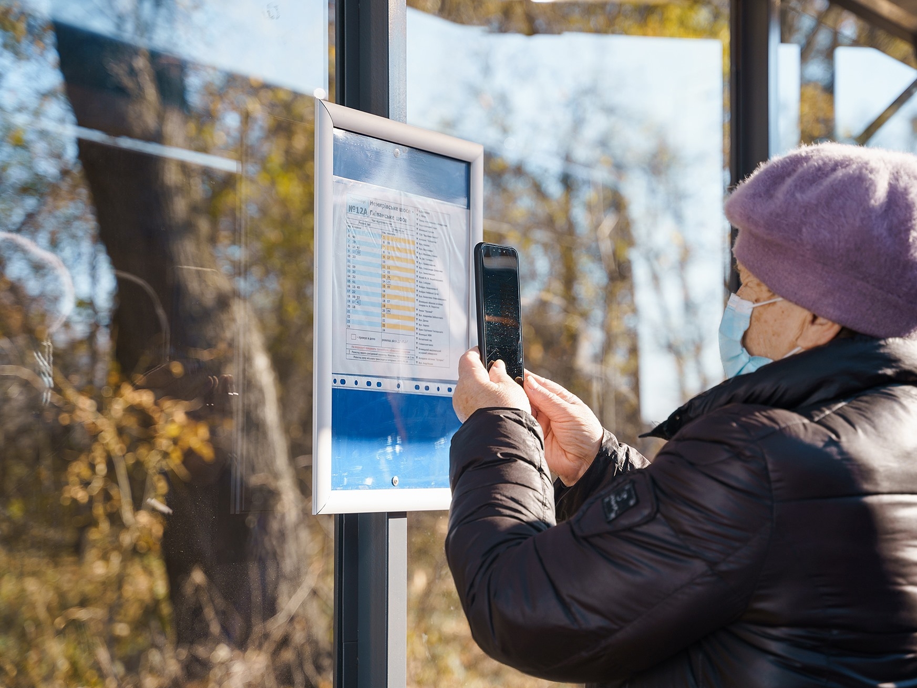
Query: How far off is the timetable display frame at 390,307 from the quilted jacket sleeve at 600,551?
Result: approximately 0.54 meters
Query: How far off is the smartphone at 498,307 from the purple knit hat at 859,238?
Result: approximately 0.45 meters
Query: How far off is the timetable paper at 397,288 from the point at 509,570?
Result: approximately 0.52 meters
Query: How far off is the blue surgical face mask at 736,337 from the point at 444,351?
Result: approximately 0.44 meters
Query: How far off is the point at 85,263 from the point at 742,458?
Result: approximately 1.05 meters
